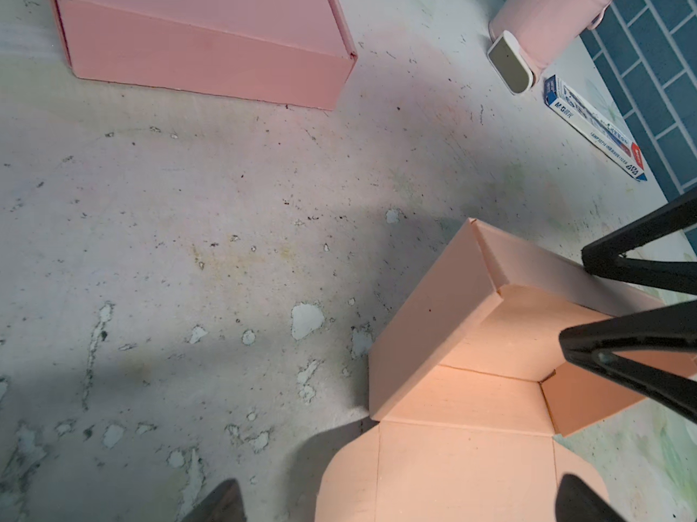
Input: Is the finished pink box seen at (206, 14) in excess of 10 centimetres from the lens? (Y/N)
Output: Y.
Input: How far is the finished pink box seen at (206, 14) away from the flat panel seen at (452, 502)? In centimetres, please.
Output: 28.2
Input: Could you figure out which of point (467, 395) and point (177, 359) is farther away?
Output: point (467, 395)
Input: Depth estimate for the flat panel seen at (452, 502), please. In centimetres, please.
Output: 19.2
